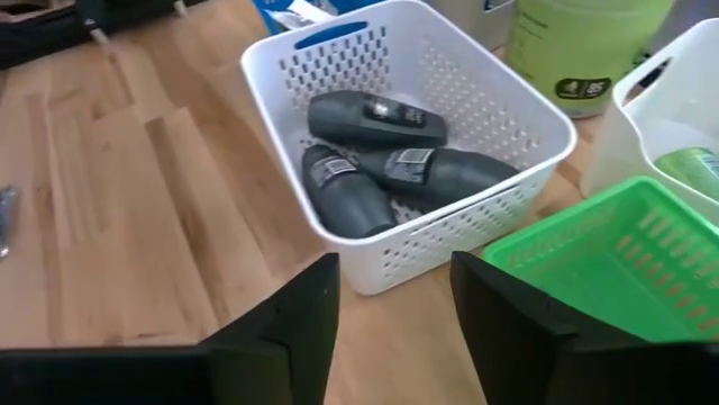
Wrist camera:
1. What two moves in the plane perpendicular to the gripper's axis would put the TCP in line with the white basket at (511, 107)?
Right: 8.0 centimetres / up: 3.1 centimetres.
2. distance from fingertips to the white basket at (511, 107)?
16.3 centimetres.
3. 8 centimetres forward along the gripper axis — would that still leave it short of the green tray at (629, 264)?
Yes.
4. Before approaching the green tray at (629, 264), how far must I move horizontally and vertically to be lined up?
Right: 15.4 centimetres / down: 6.0 centimetres.
